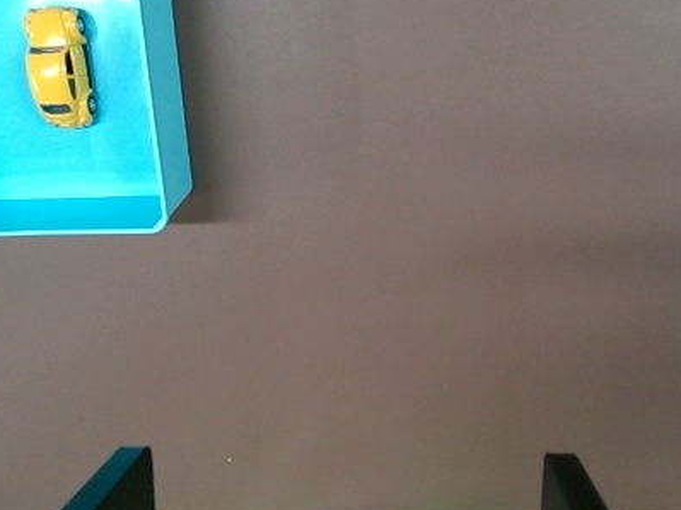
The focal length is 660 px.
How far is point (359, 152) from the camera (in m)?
0.618
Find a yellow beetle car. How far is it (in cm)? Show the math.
Location: (57, 67)
Edge pixels: (50, 8), (67, 126)
Size in the image = √((67 − 50)² + (126 − 8)²) = 119 px
Physical size ≈ 10.2 cm
Distance from the camera = focal length × physical size ÷ size in the image = 660 × 10.2 ÷ 119 = 56.6 cm
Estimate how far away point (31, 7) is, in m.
0.587
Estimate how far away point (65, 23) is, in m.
0.572
